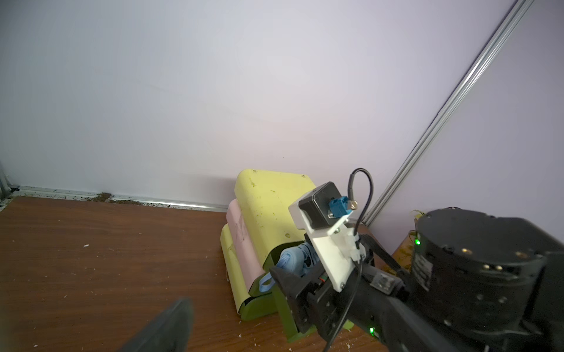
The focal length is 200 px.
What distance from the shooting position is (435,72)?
0.626 meters

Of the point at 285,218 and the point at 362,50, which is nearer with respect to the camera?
the point at 285,218

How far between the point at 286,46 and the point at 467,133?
0.646 m

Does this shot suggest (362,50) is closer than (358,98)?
Yes

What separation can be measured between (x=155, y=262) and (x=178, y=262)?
0.146 feet

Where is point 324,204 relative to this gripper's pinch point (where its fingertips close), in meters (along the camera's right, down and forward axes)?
(0.037, -0.038, 0.076)

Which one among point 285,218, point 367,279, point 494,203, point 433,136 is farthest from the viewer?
point 433,136

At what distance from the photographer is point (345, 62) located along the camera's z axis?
531 millimetres

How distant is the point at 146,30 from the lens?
39.2 centimetres

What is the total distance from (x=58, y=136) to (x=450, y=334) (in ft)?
2.348

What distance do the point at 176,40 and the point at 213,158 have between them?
0.266m

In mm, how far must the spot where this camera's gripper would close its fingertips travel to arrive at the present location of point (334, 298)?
119

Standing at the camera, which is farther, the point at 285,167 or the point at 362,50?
the point at 285,167

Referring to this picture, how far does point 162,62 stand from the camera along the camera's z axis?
0.426 m

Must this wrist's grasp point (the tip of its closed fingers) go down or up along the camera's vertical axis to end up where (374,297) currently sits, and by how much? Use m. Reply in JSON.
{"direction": "down", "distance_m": 0.037}

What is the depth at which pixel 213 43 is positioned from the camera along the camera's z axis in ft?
1.417

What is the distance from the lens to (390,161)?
791 mm

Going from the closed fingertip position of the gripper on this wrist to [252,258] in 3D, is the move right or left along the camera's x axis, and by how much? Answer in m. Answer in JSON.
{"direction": "left", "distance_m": 0.053}

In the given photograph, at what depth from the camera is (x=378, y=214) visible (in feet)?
2.999

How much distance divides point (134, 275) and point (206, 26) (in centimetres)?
49.7

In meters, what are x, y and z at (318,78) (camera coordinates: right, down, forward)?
(0.100, -0.282, 0.535)

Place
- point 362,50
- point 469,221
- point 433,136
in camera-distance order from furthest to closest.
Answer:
point 433,136 > point 362,50 > point 469,221

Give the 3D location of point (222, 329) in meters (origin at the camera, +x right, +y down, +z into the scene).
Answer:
(-0.113, 0.249, 0.377)

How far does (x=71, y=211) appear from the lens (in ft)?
1.473

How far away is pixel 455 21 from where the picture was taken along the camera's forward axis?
0.552 meters

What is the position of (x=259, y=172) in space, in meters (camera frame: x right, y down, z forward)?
(-0.047, -0.034, 0.424)

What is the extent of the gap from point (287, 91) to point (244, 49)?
141 mm
